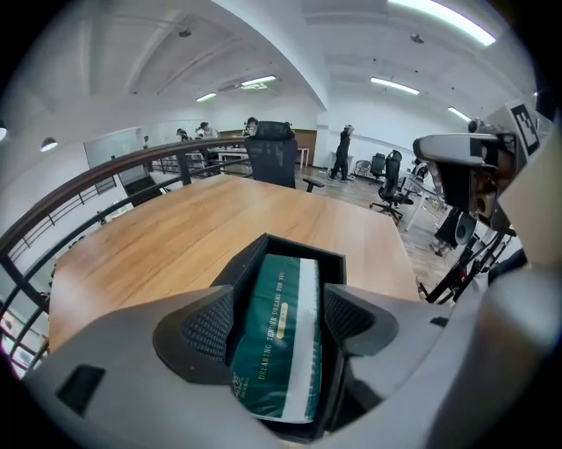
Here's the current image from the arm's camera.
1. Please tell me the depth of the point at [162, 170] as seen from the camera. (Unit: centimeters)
340.8 centimeters
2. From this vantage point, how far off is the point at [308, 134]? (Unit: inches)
172.6 inches
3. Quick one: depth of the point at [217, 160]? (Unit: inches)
103.1 inches
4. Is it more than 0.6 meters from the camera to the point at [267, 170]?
yep
